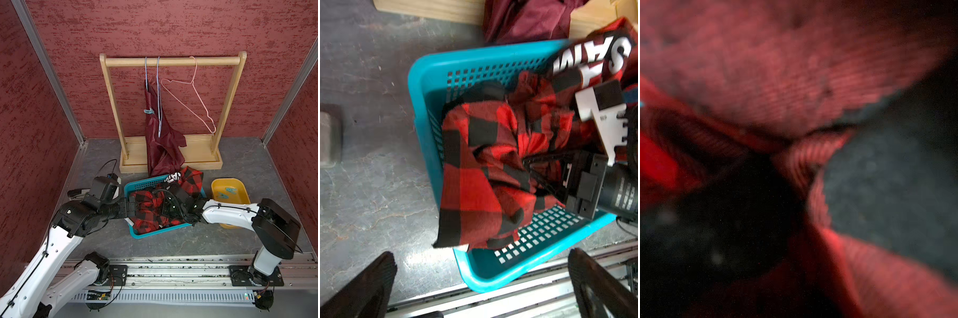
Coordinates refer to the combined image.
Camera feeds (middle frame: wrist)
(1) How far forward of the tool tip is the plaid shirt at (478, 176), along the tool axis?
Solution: 0.069 meters
